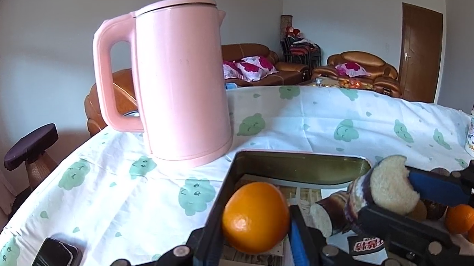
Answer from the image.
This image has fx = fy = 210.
Do you know how wide the orange seen at [255, 217] is? Reply in plain English. A grasp on the orange seen at [255, 217] requires a jaw opening of about 1.4 inches.
Which is further off, the orange seen at [255, 217] or the pink kettle? Reply in plain English. Depth comparison of the orange seen at [255, 217] and the pink kettle: the farther is the pink kettle.
